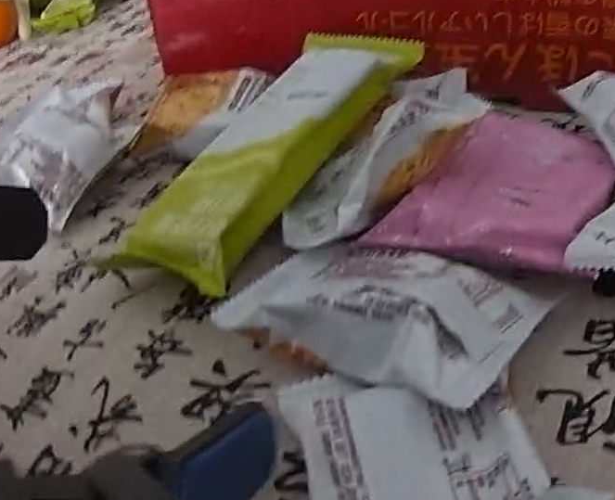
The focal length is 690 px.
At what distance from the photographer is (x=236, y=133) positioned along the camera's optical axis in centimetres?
25.8

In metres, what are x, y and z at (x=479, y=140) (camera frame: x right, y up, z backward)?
(0.059, 0.039, -0.235)

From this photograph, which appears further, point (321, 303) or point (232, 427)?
point (321, 303)

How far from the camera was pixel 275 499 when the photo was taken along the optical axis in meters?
0.157

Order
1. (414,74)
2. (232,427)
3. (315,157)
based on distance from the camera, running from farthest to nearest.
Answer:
(414,74) → (315,157) → (232,427)

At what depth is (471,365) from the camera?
0.152m

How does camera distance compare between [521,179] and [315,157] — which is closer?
[521,179]

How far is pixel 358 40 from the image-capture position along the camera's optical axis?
0.940ft

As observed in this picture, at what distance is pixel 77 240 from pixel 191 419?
116 mm

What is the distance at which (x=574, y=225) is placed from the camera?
0.195 m

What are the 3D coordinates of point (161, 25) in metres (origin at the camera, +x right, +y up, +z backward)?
(-0.079, 0.113, -0.338)

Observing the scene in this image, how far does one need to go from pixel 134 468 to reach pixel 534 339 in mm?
127

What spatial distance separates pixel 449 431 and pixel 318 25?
8.67 inches

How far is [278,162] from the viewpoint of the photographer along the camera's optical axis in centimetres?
22.9

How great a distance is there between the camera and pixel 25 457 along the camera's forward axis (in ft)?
0.593

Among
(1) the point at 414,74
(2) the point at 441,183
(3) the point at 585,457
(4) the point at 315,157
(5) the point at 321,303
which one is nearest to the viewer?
(3) the point at 585,457

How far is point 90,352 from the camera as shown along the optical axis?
213 millimetres

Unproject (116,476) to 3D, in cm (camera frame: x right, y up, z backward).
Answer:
(-2.7, -3.0, -8.7)

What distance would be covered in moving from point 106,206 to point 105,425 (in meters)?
0.123

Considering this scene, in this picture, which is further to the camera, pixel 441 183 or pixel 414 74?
pixel 414 74

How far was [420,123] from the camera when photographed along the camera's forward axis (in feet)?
0.685

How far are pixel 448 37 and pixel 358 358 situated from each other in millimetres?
179

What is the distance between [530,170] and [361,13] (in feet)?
0.397
